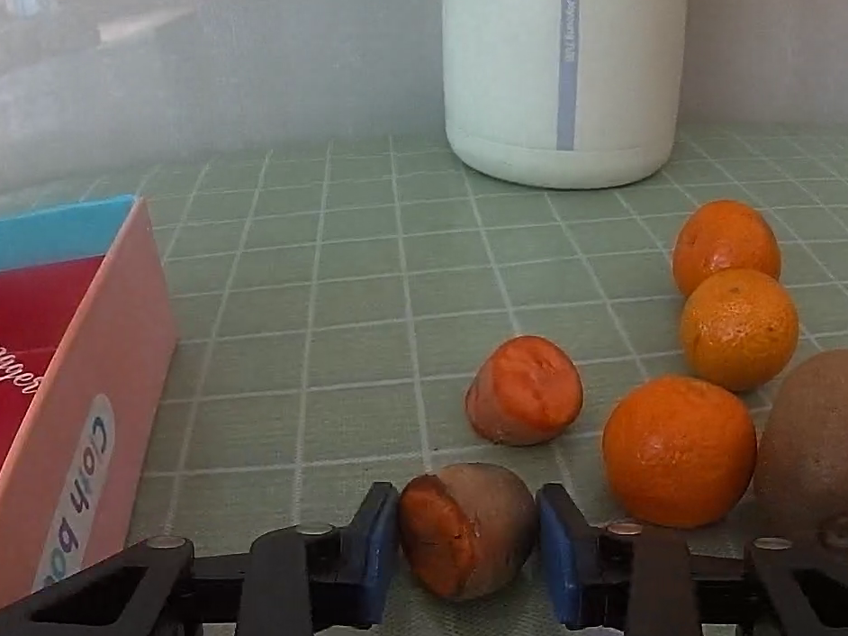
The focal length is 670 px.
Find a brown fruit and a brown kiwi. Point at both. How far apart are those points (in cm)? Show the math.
Brown fruit: pixel (466, 519), depth ≈ 12.7 cm
Brown kiwi: pixel (846, 474), depth ≈ 12.9 cm
Difference in the image plane ≈ 8.4 cm
Depth difference = 12.9 − 12.7 = 0.2 cm
Total distance = √(difference in the image plane² + depth difference²) = √(8.4² + 0.2²) = 8.4 cm
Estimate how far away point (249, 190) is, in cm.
34.2
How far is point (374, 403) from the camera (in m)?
0.207
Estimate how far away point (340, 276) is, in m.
0.270
